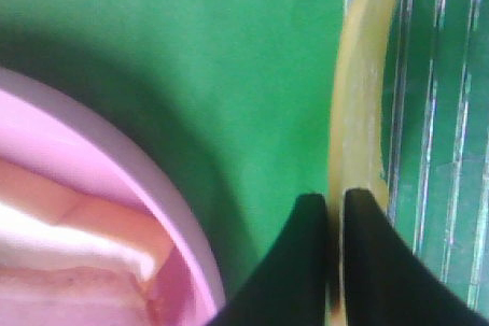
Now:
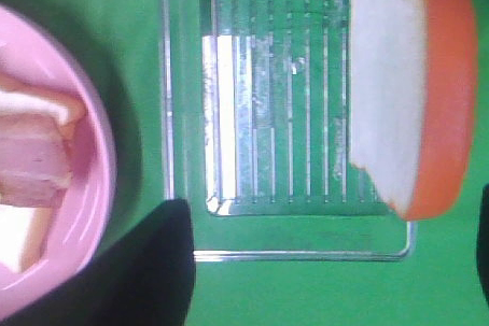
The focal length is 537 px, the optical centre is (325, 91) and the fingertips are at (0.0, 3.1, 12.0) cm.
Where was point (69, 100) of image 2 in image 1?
[154, 237]
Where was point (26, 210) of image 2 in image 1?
out of view
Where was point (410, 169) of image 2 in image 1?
out of view
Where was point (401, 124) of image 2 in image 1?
out of view
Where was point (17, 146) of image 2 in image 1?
[74, 313]
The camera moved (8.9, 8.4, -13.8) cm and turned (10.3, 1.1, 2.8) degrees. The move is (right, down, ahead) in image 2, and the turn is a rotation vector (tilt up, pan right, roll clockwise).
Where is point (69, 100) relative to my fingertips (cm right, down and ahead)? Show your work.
In image 1: (154, 237)
Lens distortion: small
Without the rotation = (154, 237) rotated by (-10.3, -1.1, -2.8) degrees = (140, 358)
Shift in y = 358 - 100 = 258 px
Pixels from centre = 358 - 91 = 267 px
Depth = (focal length * move down - pixels from centre * move ahead) / shift = (537 * 8.4 - 267 * (-13.8)) / 258 = (4510.8 - (-3684.6)) / 258 = 8195.4 / 258 = 31.8 cm
Right of the camera = (x - centre x) * depth / focal length = (69 - 325) * 31.8 / 537 = -15.2 cm
Down from the camera = (y - centre y) * depth / focal length = (100 - 91) * 31.8 / 537 = 0.5 cm
From the fingertips = (right, down, depth) - fingertips = (-15.2, 0.5, 31.8) - (0.0, 3.1, 12.0) = (-15.2, -2.6, 19.8) cm
Would closing now pinch that exact spot? no
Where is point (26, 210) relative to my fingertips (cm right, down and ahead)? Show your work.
In image 1: out of view, so can't triangulate
Depth ≈ 31.8 cm
Right of the camera ≈ -17.5 cm
Down from the camera ≈ 6.9 cm
From the fingertips = (right, down, depth) - fingertips = (-17.5, 6.9, 31.8) - (0.0, 3.1, 12.0) = (-17.5, 3.8, 19.8) cm
Would closing now pinch that exact spot? no
